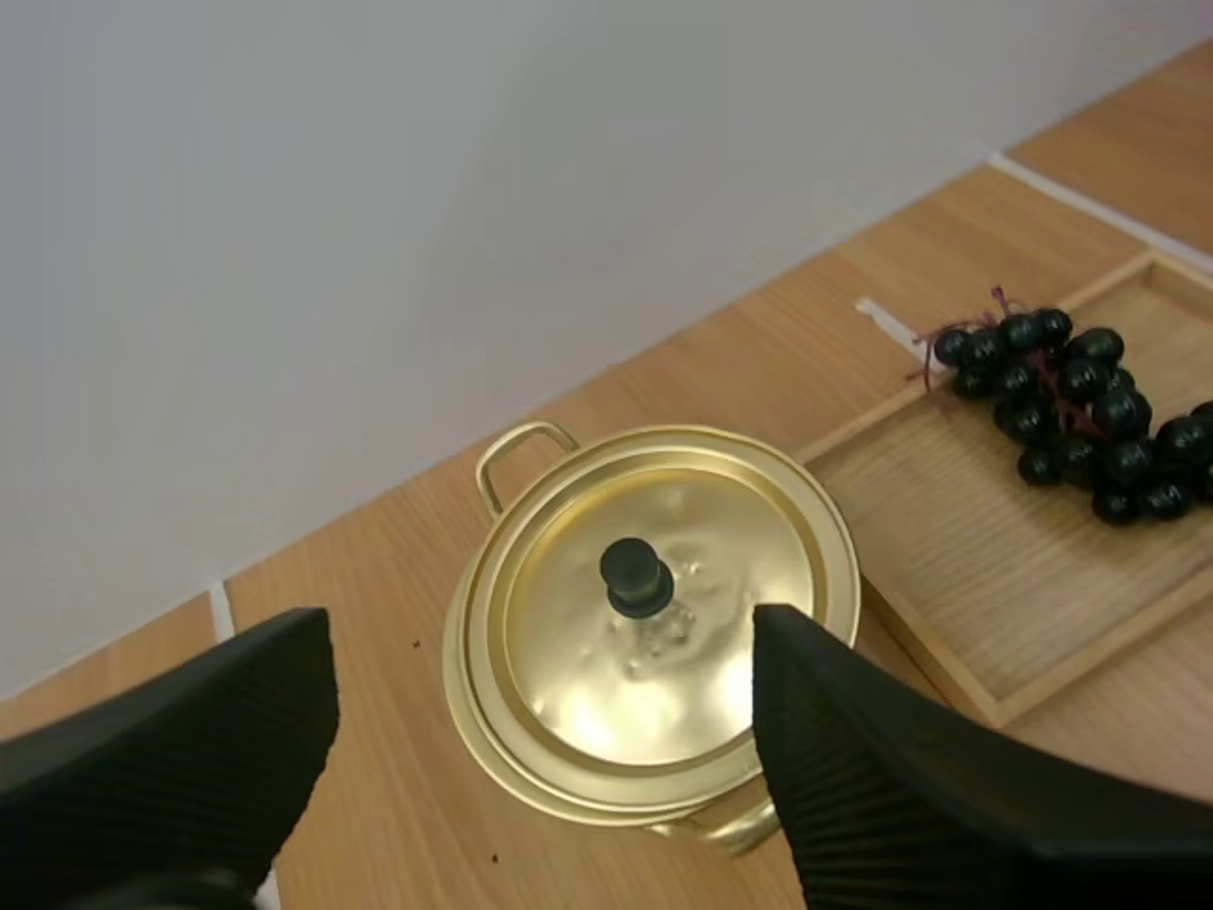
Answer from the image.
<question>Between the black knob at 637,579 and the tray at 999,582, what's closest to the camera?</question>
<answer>the black knob</answer>
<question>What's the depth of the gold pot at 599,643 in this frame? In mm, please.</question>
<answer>around 297 mm</answer>
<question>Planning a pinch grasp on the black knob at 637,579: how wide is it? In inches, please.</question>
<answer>around 1.3 in</answer>
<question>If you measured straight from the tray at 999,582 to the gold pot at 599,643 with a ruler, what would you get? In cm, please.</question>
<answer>around 18.9 cm</answer>
